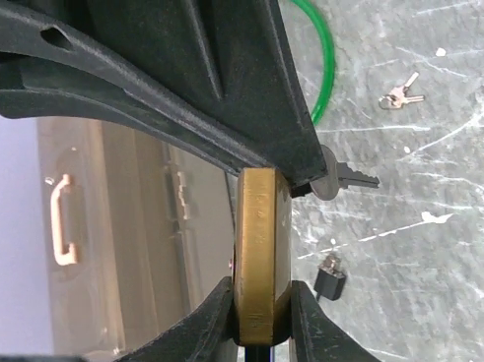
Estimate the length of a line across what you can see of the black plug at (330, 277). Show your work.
Real size ≈ 5.3 cm
Edges: (326, 297), (336, 256)
Size in the image = √((336 - 326)² + (297 - 256)²) = 42 px
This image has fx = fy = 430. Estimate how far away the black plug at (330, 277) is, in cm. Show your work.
Depth = focal length × real size / size in the image = 430 × 5.3 / 42 = 54.3 cm
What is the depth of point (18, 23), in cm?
11.0
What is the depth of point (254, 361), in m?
0.103
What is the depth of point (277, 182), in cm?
10.7
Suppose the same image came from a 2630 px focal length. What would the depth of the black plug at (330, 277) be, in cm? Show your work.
Depth = focal length × real size / size in the image = 2630 × 5.3 / 42 = 331.9 cm
